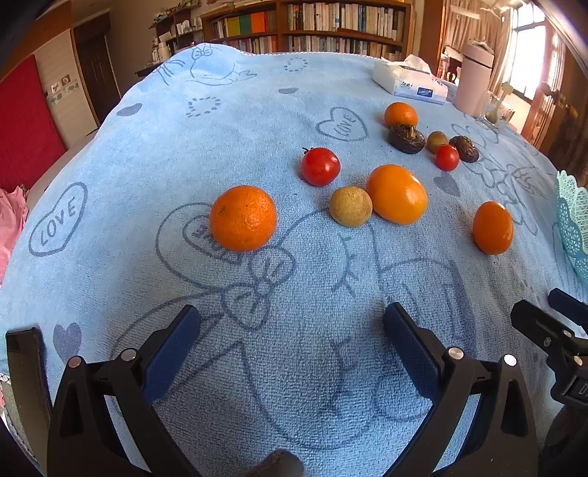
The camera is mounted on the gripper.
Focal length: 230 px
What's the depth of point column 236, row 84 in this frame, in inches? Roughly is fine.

Somewhere near 12 in.

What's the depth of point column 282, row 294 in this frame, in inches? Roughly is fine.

Somewhere near 5 in.

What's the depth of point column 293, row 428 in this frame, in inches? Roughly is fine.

Somewhere near 3 in.

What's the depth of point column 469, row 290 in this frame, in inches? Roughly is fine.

Somewhere near 4 in.

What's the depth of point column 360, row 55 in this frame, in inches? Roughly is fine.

Somewhere near 15 in.

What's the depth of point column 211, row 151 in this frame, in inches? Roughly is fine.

Somewhere near 8 in.

